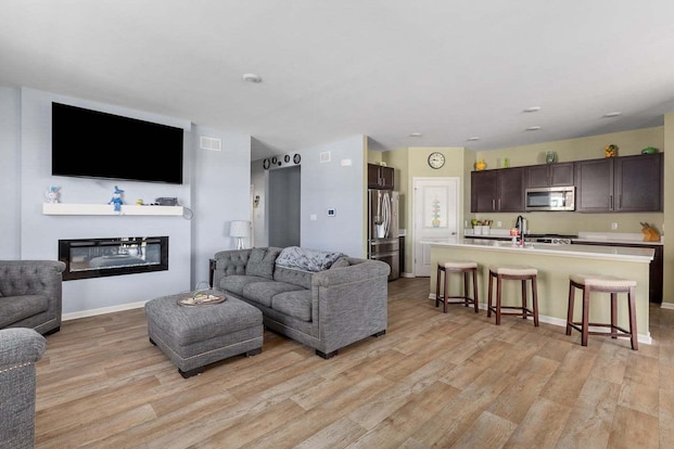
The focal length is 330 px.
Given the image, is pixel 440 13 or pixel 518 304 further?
pixel 518 304

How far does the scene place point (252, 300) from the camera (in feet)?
12.2

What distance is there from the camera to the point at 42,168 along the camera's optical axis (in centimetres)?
381

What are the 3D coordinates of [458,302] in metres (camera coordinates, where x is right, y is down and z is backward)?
(1.64, 1.05, -4.41)

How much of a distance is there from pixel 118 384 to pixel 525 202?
21.9 ft

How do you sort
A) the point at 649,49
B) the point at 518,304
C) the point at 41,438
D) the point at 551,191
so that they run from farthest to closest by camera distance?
1. the point at 551,191
2. the point at 518,304
3. the point at 649,49
4. the point at 41,438

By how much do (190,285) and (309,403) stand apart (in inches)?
140

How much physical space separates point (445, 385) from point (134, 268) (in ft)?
13.6

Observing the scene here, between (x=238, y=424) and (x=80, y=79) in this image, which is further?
(x=80, y=79)

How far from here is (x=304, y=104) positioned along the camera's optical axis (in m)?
4.13

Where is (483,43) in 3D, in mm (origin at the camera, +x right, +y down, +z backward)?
(1205, -1488, -2699)

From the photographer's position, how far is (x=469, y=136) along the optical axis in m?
5.71

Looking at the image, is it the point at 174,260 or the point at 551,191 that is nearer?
the point at 174,260

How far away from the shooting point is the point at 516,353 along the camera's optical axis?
2976 mm

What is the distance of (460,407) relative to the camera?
213 cm

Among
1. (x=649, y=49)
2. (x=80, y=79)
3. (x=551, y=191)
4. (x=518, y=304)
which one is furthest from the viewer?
(x=551, y=191)

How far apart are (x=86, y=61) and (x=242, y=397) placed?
3.26 meters

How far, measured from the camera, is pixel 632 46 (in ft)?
8.90

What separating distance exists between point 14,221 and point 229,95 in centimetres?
286

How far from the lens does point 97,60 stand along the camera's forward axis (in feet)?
9.77

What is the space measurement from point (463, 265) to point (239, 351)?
2.91m

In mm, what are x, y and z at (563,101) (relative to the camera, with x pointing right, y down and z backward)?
(2754, -1497, -3985)

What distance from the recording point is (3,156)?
3665mm
